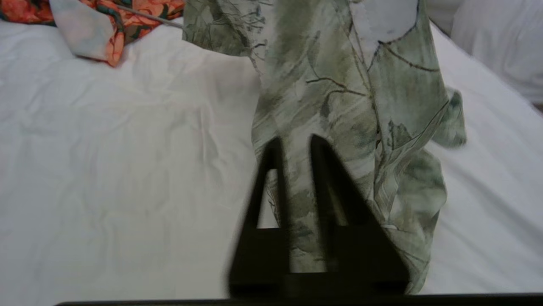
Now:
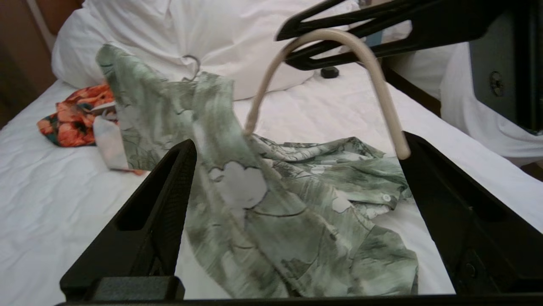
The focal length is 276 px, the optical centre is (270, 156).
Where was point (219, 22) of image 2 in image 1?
out of view
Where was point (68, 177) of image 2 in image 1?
[22, 59]
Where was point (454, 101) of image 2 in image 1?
[466, 35]
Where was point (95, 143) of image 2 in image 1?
[54, 23]
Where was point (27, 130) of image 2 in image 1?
out of view
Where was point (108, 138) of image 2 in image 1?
[71, 18]
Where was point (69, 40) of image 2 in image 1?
out of view
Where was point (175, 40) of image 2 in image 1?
out of view
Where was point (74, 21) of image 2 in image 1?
out of view
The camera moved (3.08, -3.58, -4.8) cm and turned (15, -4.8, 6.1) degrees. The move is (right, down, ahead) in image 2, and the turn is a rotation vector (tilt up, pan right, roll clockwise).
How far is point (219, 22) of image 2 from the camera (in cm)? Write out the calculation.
Match in image 1: out of view, so can't triangulate
Depth by eye ≈ 77.1 cm
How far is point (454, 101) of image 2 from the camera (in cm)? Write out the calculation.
Match in image 1: (466, 35)
Lens distortion: small
With the camera's turn undone = (466, 35) rotated by (-15, 4.8, -6.1) degrees = (474, 89)
Disparity in x = 474 − 454 = 20 px
Pixels from centre = 474 − 270 = 204 px
Depth = (focal length × move right − pixels from centre × move ahead) ÷ disparity = (276 × 3.08 − 204 × (-4.8)) ÷ 20 = (850.08 − (-979.2)) ÷ 20 = 1829.28 ÷ 20 = 91.5 cm
